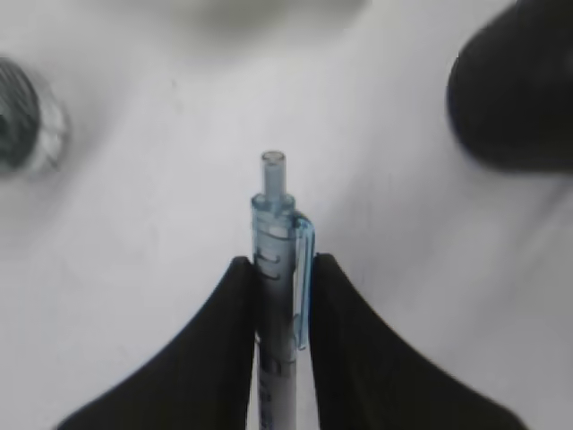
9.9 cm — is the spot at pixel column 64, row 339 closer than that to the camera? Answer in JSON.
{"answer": false}
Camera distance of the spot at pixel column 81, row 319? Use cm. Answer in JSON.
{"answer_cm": 23.9}
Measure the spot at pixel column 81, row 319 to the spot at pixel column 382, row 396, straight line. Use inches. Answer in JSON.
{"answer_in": 8.7}
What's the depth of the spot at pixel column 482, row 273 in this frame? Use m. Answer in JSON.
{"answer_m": 0.235}
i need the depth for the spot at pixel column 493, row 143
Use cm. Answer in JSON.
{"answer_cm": 19.9}
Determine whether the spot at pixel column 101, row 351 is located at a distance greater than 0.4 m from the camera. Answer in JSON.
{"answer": false}
